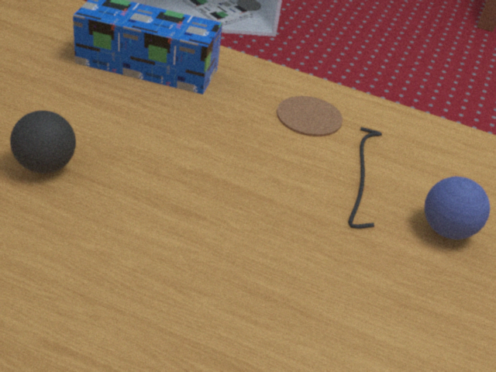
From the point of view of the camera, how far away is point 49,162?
26.67 inches

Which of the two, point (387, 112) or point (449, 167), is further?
point (387, 112)

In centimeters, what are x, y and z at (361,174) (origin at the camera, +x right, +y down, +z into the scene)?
(13.3, -1.3, 77.1)

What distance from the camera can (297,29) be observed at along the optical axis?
255.0 cm

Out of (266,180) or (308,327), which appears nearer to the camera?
(308,327)

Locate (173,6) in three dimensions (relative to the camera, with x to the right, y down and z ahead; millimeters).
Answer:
(-287, -688, 2531)

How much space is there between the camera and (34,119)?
2.206 feet

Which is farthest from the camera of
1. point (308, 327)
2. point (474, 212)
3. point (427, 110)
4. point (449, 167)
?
point (427, 110)

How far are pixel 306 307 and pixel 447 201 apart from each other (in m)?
0.188

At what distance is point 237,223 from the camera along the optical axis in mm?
690

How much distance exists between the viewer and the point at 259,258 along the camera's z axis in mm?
656

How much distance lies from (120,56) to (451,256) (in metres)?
0.480

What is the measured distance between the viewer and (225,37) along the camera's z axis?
2.426m

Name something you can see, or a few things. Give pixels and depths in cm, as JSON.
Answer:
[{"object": "coaster", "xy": [309, 116], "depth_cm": 85.0}, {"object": "ball", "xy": [456, 208], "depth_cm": 66.9}]

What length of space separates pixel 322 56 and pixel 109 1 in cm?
161.5

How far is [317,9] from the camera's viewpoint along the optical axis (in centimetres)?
270.1

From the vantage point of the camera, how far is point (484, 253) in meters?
0.702

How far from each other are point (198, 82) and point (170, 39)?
65 millimetres
